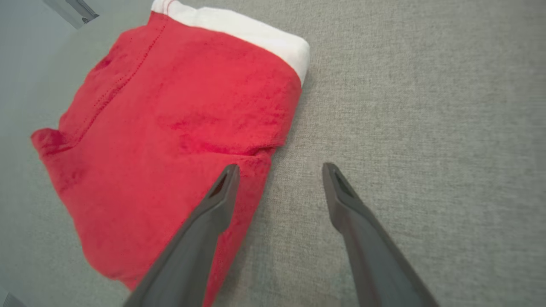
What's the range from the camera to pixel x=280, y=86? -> The camera is 12.3 centimeters from pixel x=280, y=86.
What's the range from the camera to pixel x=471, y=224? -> The camera is 9.6 centimeters from pixel x=471, y=224.
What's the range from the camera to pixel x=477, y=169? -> The camera is 10.3 centimeters from pixel x=477, y=169.
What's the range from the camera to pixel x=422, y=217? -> The camera is 10.3 centimeters from pixel x=422, y=217.
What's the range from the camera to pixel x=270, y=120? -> The camera is 12.3 centimeters from pixel x=270, y=120.
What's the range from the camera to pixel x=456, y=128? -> The camera is 11.3 centimeters from pixel x=456, y=128.
